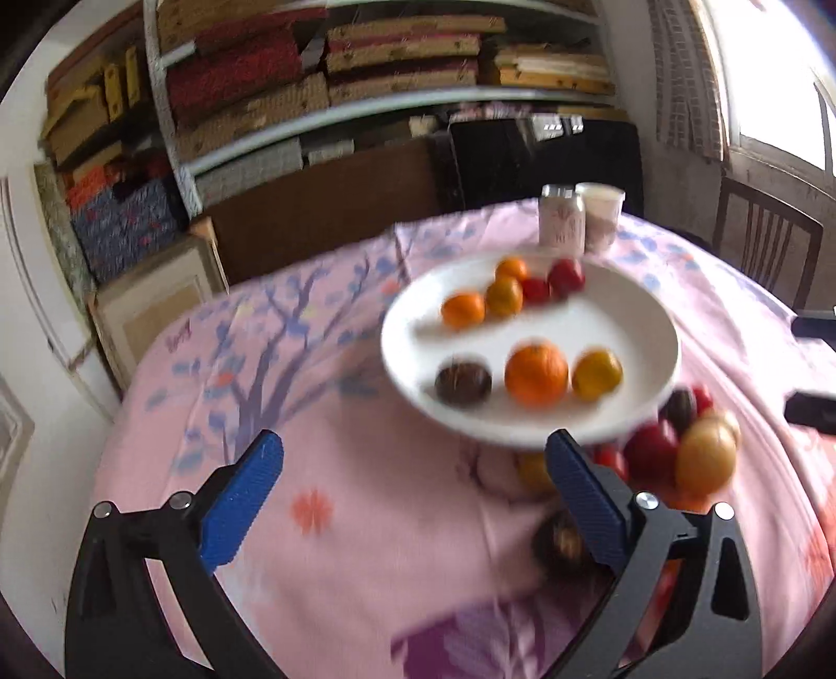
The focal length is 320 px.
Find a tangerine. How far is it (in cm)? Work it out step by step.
Position in the image: (463, 312)
Edge pixels: (442, 317), (484, 303)
Apparent size = √((484 - 442)² + (317 - 303)²) = 44 px
True size ≈ 4.0 cm
Distance from the camera = focal length · true size / apparent size = 320 · 4.0 / 44 = 29.1 cm
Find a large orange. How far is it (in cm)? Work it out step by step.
Position in the image: (535, 369)
Edge pixels: (536, 342), (536, 407)
Apparent size = 407 - 342 = 65 px
True size ≈ 4.2 cm
Distance from the camera = focal length · true size / apparent size = 320 · 4.2 / 65 = 20.7 cm
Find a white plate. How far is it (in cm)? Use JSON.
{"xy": [616, 314], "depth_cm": 26.6}
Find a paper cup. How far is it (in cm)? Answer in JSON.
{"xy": [605, 201], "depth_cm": 33.3}
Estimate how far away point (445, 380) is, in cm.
22.2
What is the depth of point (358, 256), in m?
0.474
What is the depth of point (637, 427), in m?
0.156
